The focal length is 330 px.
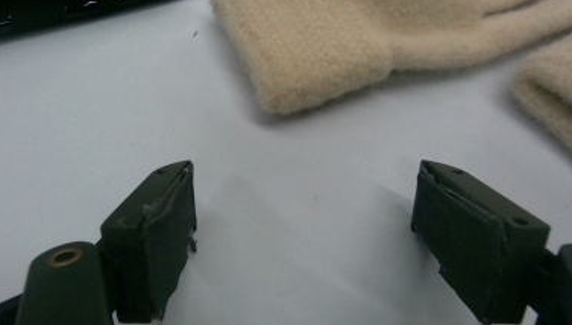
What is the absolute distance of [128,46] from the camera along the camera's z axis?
147 mm

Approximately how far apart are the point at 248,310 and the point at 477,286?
0.193 feet

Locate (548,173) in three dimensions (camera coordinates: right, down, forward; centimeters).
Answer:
(9.3, 0.4, 11.8)

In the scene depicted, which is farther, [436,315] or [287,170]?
[287,170]

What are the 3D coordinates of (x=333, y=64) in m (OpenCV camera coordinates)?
(0.017, -0.035, 0.118)

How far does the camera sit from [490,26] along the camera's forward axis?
0.453ft

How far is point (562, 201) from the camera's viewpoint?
113 mm

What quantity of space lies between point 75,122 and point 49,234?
4.5 cm

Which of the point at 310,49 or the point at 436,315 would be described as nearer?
the point at 436,315

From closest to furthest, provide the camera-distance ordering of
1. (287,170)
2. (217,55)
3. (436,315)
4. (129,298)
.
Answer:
1. (129,298)
2. (436,315)
3. (287,170)
4. (217,55)

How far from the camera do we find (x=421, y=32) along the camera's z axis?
0.434ft

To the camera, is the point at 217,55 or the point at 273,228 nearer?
the point at 273,228

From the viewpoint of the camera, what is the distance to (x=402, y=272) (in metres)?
0.100

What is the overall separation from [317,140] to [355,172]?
0.060 ft

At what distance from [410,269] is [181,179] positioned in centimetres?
7.2

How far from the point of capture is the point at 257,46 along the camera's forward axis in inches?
4.83

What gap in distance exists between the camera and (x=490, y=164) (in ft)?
0.392

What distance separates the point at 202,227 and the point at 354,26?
0.093 m

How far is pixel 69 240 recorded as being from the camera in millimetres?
103

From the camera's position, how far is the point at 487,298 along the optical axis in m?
0.064

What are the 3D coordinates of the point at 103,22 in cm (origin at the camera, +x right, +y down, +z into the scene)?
(-8.7, -6.7, 15.5)

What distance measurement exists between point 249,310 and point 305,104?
7.1 cm

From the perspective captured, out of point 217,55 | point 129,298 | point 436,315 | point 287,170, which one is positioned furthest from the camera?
point 217,55
